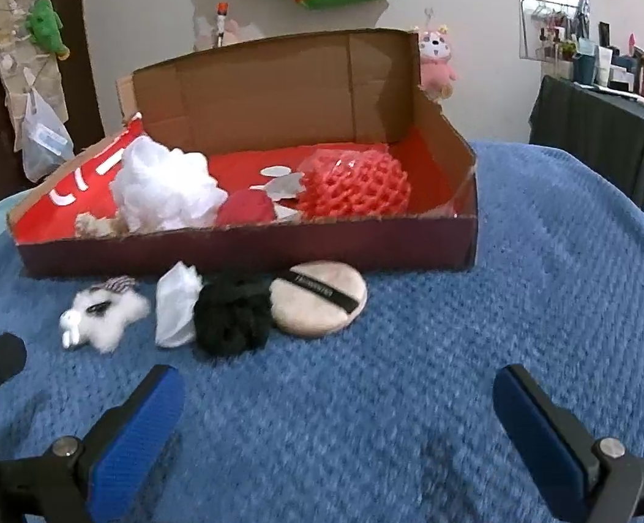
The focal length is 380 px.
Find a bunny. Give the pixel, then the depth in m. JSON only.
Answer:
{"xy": [104, 313], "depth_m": 0.203}

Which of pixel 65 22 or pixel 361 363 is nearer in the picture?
pixel 361 363

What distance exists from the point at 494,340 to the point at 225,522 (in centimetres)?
14.7

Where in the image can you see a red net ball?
(358, 188)

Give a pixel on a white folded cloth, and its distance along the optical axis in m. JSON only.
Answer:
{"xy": [177, 304], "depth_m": 0.196}

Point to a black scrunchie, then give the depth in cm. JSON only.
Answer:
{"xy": [232, 316], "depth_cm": 17.4}

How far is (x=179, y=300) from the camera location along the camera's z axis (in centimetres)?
19.8

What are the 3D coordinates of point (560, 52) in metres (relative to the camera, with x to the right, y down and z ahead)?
(0.821, -0.731, 0.959)

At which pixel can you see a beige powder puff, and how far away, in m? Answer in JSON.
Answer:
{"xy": [319, 304], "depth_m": 0.193}

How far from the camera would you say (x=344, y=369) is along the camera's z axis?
169mm

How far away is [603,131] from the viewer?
718 millimetres

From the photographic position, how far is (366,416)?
0.146m

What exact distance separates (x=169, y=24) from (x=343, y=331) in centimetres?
149.8

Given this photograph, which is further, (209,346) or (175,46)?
(175,46)

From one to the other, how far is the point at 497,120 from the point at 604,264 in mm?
1217

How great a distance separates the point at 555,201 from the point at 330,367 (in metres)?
0.256

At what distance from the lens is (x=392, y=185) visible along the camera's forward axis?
25.0 cm

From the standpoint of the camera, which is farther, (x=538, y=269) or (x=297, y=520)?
(x=538, y=269)

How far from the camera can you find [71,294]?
0.240 meters

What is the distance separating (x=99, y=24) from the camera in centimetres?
117.0

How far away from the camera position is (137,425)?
0.260ft

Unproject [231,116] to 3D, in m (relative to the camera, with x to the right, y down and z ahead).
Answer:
(-0.112, -0.178, 0.428)

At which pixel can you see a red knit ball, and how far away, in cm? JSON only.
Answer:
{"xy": [245, 209], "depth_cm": 24.8}
